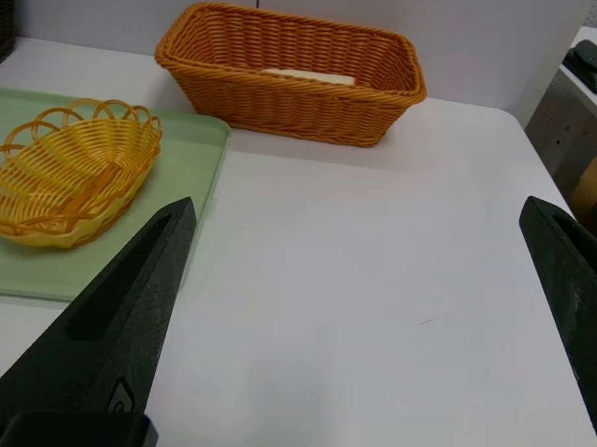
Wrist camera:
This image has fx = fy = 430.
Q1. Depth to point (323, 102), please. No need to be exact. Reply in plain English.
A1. That's 46 cm.

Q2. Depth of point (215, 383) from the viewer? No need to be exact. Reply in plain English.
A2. It's roughly 29 cm from the lens.

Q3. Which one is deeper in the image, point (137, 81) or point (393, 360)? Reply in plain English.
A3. The more distant is point (137, 81).

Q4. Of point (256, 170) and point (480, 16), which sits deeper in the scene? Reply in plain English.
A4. Point (480, 16) lies farther out.

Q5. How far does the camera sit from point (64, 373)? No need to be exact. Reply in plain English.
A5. Estimated at 7 cm.

